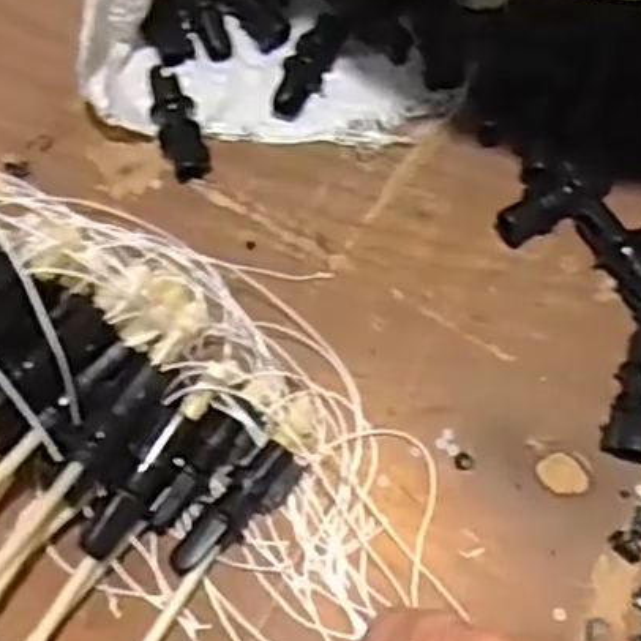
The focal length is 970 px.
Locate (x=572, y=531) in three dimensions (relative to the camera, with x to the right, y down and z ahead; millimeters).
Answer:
(112, 94, 429)

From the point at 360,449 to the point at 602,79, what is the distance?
0.23 meters

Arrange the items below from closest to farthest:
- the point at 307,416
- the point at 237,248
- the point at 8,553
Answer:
the point at 8,553 → the point at 307,416 → the point at 237,248

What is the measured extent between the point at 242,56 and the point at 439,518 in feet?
0.93

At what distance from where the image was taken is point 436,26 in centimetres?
53.6

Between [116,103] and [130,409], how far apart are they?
20.2 centimetres

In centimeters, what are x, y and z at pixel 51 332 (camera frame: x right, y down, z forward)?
(-10.3, 0.4, 37.9)

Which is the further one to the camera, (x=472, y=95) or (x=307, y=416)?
(x=472, y=95)

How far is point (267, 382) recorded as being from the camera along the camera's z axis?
0.45m

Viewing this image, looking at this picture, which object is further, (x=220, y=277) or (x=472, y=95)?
(x=472, y=95)

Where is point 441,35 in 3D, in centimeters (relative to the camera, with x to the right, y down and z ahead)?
(6.8, -16.0, 53.4)

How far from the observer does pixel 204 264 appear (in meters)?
0.48

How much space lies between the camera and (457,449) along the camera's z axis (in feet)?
1.46

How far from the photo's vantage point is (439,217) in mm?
503

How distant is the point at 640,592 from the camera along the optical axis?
1.351 ft

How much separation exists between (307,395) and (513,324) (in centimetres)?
11.0

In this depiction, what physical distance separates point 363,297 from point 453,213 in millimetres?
69

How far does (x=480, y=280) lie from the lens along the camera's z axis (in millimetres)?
487

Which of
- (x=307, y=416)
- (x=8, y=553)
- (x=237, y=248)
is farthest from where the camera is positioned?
(x=237, y=248)

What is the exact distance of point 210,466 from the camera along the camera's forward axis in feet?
1.42

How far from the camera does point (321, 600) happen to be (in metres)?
0.41

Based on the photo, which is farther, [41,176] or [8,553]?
[41,176]

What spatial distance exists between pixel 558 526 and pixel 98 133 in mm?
314
